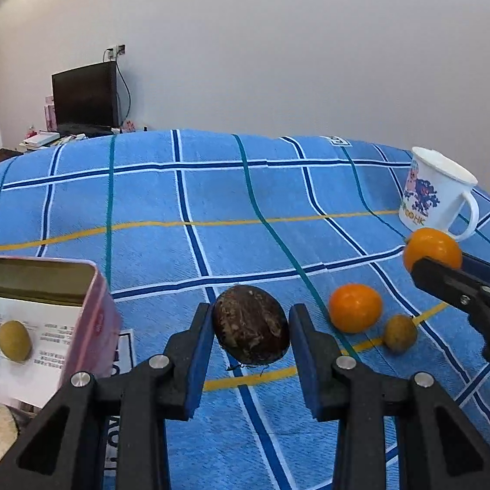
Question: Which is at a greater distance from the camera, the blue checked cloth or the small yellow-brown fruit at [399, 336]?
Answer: The blue checked cloth.

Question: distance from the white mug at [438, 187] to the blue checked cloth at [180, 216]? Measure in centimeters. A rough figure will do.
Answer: 29 centimeters.

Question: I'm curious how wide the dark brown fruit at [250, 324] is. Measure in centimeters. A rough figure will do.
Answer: 3 centimeters.

